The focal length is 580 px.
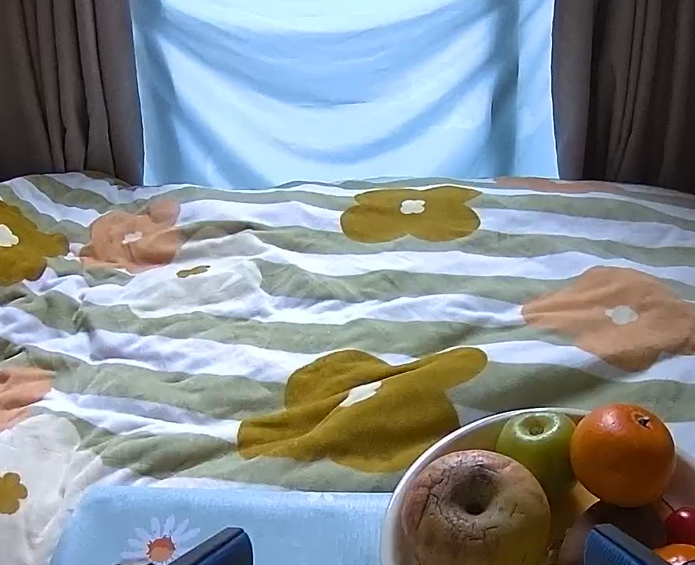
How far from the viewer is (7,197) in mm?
1217

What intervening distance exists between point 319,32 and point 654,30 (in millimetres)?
827

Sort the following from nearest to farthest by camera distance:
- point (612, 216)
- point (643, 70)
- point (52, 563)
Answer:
point (52, 563)
point (612, 216)
point (643, 70)

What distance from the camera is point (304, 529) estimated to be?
1.063 ft

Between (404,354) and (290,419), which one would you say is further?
(404,354)

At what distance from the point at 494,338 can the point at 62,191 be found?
1.142m

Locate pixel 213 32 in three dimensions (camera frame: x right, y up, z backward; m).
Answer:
(-0.370, 0.686, -1.448)

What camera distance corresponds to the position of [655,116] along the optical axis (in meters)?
1.292

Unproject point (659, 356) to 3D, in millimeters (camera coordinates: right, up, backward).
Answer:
(419, -87, -702)

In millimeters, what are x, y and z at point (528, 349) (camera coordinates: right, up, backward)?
(232, -83, -721)

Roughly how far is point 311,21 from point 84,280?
2.838 feet

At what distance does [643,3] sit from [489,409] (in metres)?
1.118

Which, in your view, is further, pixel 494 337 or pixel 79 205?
pixel 79 205

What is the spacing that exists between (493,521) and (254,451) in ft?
1.442

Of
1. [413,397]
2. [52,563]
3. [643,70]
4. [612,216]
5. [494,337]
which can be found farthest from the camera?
[643,70]

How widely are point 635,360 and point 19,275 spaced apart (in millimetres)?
1085

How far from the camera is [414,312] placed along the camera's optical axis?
33.56 inches

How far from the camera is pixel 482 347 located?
73.5cm

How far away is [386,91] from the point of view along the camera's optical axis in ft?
4.915

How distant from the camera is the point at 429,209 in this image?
1121mm

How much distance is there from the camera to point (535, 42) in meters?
1.405

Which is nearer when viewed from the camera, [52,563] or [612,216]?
[52,563]

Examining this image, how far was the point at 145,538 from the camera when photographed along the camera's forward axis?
1.071ft
